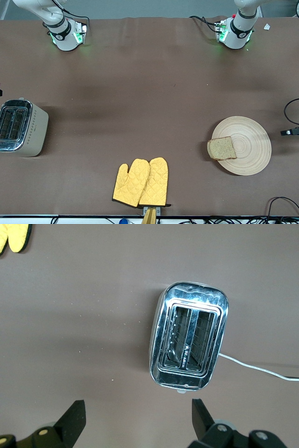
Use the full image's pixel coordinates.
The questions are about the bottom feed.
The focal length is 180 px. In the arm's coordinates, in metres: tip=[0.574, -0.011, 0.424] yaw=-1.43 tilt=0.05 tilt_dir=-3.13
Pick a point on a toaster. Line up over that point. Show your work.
Toaster: pixel (189, 343)
Going straight down, the gripper lands at: (146, 333)
Error right in the picture ≈ 0.100 m
Error up in the picture ≈ 0.002 m
Picture right, in the arm's axes = (cos(yaw), sin(yaw)) = (cos(-1.43), sin(-1.43)) = (0.140, -0.990)
Picture up, in the arm's axes = (-sin(yaw), cos(yaw)) = (0.990, 0.140)
Move = error right × picture right + error up × picture up = 0.100 × (0.140, -0.990) + 0.002 × (0.990, 0.140) = (0.016, -0.099) m
Target = tip + move = (0.574, -0.011) + (0.016, -0.099) = (0.590, -0.110) m
Length of the move = √(0.016² + (-0.099)²) = 0.100 m
Lined up before moving (within 0.02 m)? 0.100 ≥ 0.02, so no
